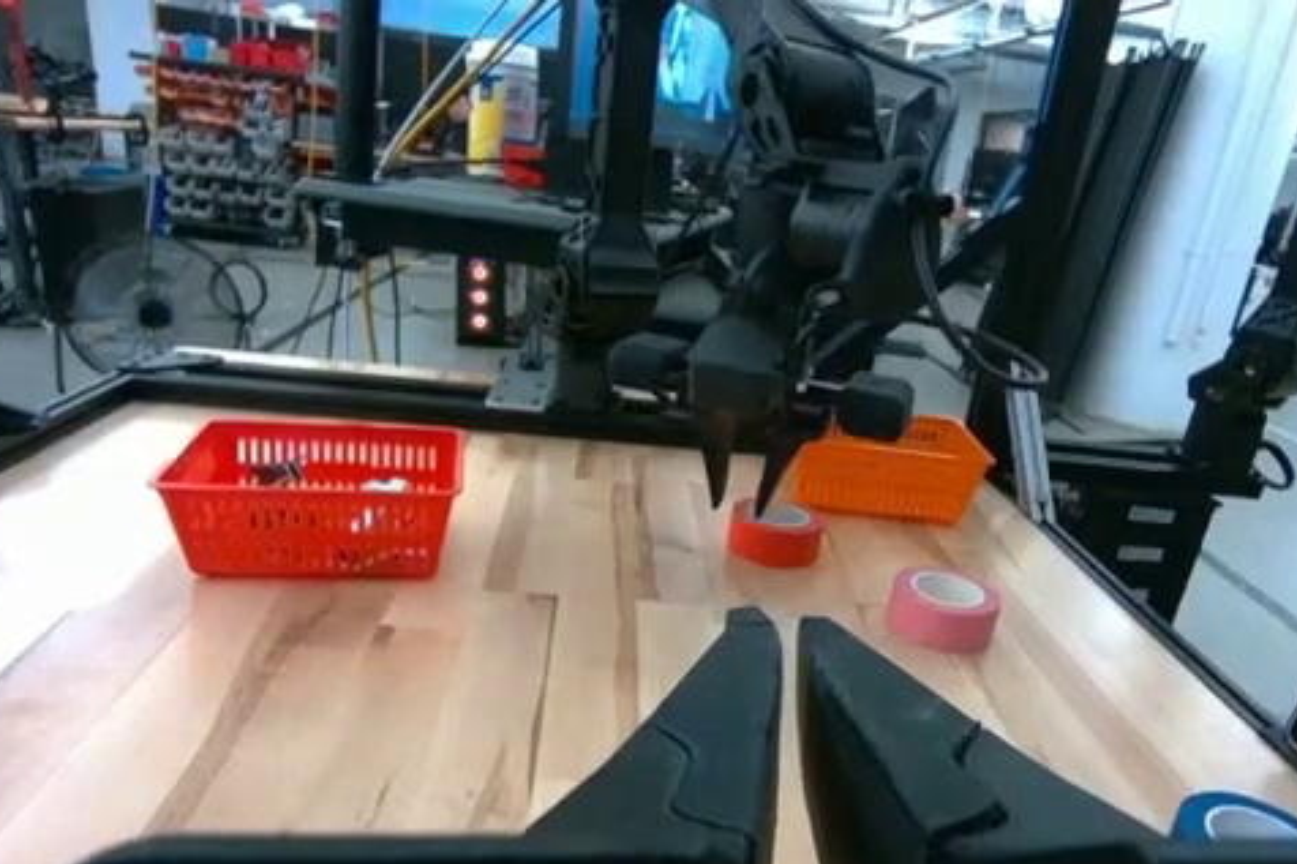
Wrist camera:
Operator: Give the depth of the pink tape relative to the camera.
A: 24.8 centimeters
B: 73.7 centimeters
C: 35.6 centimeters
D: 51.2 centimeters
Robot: D
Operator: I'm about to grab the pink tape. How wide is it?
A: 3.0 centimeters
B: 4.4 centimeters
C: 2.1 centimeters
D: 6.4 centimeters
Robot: D
